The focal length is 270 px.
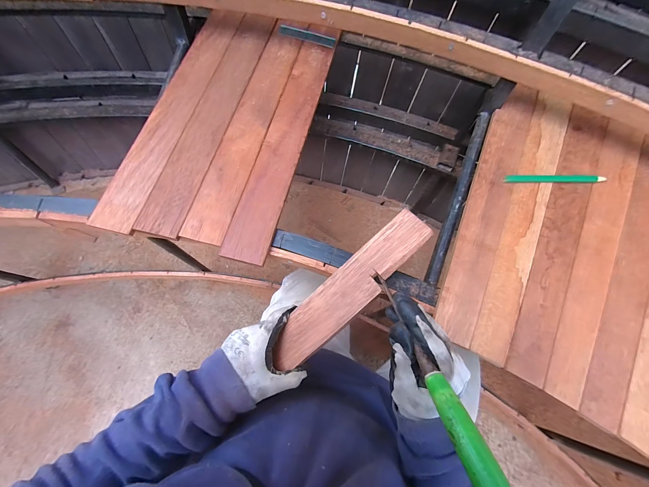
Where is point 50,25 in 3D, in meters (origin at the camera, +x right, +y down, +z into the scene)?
(-0.641, -0.509, 0.636)

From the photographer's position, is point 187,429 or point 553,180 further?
point 553,180

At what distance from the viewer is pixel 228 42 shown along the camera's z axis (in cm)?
52.1

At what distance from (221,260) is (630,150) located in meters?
0.956

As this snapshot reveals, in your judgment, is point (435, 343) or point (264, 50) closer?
point (435, 343)

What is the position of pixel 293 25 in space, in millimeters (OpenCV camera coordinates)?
(-62, -442, 553)

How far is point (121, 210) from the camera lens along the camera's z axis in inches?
15.64

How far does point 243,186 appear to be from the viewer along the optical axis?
421 mm

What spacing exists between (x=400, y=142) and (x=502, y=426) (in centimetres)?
82.2

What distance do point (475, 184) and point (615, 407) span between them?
0.336 meters

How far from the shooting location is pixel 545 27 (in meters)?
0.392

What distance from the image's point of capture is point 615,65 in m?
0.492

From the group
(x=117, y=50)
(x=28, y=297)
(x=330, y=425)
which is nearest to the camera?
(x=330, y=425)

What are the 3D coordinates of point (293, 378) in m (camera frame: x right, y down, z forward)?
(-0.039, 0.169, 0.341)

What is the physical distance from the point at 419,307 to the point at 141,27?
87.2 cm

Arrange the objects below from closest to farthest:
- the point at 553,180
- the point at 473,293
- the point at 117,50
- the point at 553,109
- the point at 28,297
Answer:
1. the point at 473,293
2. the point at 553,180
3. the point at 553,109
4. the point at 117,50
5. the point at 28,297

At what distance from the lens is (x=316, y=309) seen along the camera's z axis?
36.9cm

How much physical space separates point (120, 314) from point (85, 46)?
0.705 metres

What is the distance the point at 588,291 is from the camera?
1.261 ft

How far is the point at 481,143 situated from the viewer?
1.598ft

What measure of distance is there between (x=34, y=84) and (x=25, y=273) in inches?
20.82

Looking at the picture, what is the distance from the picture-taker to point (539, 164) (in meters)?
0.458

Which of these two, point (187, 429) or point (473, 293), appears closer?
point (187, 429)
